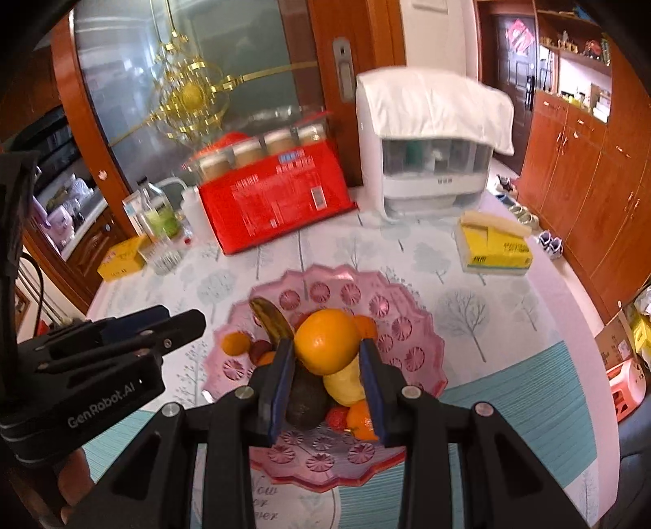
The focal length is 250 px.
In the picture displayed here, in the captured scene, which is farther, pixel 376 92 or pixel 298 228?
pixel 298 228

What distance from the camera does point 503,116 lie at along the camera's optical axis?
0.290 metres

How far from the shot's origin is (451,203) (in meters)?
0.463

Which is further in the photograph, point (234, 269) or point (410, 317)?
point (234, 269)

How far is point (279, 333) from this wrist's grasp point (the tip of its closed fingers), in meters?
0.187

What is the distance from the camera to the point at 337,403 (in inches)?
9.82

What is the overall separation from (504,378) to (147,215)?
2.579 feet

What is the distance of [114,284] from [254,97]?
612mm

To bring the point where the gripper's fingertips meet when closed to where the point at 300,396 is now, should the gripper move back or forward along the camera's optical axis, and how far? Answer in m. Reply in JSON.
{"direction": "forward", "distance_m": 0.114}

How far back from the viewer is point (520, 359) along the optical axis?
26.7 centimetres

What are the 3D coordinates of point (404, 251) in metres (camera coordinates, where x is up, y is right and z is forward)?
(0.052, 0.141, 0.433)

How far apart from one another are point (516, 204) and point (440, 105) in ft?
6.353

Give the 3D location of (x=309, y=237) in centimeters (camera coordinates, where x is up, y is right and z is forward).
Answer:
(8.6, -3.4, 49.2)

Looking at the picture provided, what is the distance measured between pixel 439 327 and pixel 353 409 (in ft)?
0.603

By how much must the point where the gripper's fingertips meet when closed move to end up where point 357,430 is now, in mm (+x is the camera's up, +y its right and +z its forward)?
(-108, 29, 77)

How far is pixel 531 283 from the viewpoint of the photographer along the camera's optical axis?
13.39 inches

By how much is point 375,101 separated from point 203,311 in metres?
0.448

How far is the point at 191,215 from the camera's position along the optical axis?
0.497m

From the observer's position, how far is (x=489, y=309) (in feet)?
1.080

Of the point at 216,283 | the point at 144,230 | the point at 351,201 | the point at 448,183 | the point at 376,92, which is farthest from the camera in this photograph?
the point at 144,230

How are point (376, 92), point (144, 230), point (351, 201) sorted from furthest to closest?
1. point (144, 230)
2. point (351, 201)
3. point (376, 92)

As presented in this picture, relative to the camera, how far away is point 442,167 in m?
0.386

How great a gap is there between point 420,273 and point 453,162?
0.222 meters

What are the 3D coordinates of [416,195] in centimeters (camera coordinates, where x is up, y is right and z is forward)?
(15.3, 16.4, 41.3)

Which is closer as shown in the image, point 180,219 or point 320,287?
point 320,287

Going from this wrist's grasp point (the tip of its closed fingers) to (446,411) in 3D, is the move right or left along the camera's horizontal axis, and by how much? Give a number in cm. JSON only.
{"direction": "right", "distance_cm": 4.0}

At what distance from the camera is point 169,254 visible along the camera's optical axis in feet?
1.587
